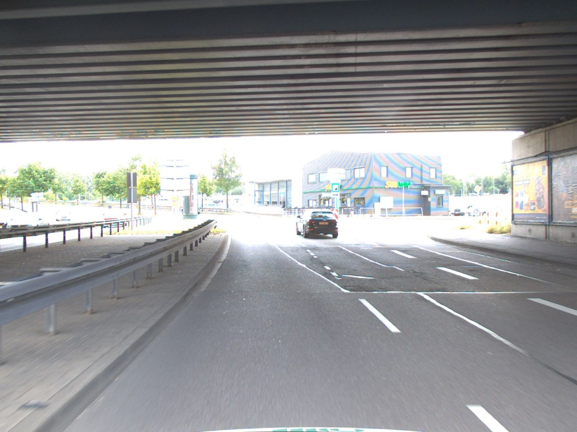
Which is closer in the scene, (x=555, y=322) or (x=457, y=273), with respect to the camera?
(x=555, y=322)

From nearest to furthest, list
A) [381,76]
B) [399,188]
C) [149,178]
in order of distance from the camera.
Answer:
1. [381,76]
2. [399,188]
3. [149,178]

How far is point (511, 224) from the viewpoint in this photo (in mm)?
32335

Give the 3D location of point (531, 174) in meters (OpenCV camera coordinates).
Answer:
(11.15, -1.80, 26.70)

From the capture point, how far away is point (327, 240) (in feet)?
91.7

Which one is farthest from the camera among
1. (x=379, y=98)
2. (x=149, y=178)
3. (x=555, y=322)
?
(x=149, y=178)

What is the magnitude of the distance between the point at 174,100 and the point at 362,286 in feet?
35.6

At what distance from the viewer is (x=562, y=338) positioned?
739cm

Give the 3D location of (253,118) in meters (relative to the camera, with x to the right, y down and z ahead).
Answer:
(-1.46, -3.89, 24.34)

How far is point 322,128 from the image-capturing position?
2752 cm

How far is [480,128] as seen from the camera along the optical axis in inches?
1093

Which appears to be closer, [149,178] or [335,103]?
[335,103]

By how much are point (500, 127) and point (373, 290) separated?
18.8m

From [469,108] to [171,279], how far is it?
598 inches

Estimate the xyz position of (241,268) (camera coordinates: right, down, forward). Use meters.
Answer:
(-1.29, 1.35, 15.83)

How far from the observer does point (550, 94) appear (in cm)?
1977

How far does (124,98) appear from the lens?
19.9 meters

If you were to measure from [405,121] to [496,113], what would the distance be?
3.85m

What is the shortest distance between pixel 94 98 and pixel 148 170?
5866 cm

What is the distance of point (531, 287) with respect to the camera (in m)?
12.2

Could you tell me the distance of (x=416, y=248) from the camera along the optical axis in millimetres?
23231

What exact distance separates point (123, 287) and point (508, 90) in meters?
14.5

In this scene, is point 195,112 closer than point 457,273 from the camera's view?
No
